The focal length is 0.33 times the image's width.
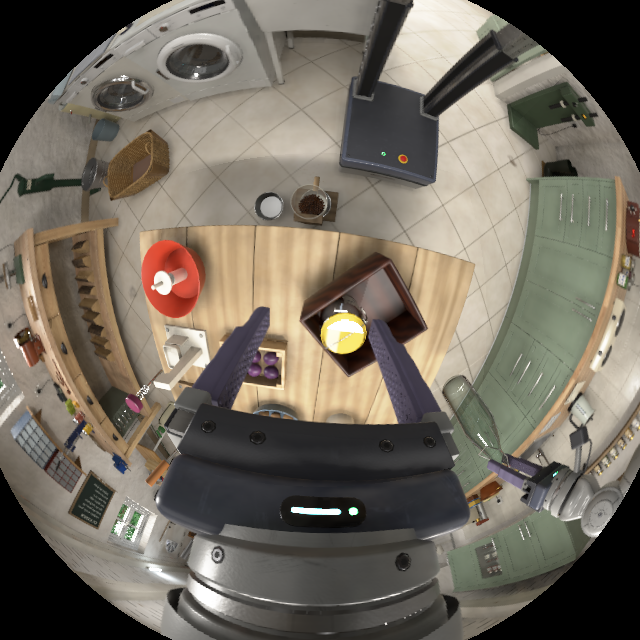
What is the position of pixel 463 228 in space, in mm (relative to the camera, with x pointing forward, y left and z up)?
(1097, -955, 609)

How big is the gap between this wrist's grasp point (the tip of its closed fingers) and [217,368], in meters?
0.10

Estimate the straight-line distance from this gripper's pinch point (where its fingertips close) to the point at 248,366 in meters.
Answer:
0.07

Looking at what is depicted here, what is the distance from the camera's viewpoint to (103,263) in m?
1.01

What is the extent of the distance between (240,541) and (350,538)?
0.02 m

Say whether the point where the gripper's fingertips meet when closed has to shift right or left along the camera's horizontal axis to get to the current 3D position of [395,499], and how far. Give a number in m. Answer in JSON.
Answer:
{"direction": "right", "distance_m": 0.018}

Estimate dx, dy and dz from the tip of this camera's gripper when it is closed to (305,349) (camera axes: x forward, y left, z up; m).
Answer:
(0.377, 0.038, -0.074)

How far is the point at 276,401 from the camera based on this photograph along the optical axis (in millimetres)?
630

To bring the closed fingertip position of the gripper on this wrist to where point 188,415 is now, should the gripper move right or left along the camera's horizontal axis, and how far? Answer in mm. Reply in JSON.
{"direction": "left", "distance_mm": 47}

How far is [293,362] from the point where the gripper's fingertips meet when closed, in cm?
41.7

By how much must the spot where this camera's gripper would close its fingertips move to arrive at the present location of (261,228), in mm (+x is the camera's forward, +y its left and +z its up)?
(252, 128, 201)

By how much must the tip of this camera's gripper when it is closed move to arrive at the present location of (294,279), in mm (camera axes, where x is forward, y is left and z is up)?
(301, 58, 93)

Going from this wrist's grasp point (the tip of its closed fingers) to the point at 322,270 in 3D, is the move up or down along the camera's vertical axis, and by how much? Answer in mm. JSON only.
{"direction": "up", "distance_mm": 111}

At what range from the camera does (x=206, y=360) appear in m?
0.56

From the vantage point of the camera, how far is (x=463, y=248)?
115.4 cm

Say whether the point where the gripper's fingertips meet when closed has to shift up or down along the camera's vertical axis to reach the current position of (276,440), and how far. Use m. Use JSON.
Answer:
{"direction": "down", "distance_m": 0.031}

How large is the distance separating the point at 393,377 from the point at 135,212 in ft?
6.29

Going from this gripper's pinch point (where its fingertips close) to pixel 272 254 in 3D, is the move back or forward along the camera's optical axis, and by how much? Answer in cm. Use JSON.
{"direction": "forward", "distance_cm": 27.7}

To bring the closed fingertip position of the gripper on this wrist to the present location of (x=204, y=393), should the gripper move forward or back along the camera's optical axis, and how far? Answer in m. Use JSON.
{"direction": "back", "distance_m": 0.098}

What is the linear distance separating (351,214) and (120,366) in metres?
2.34
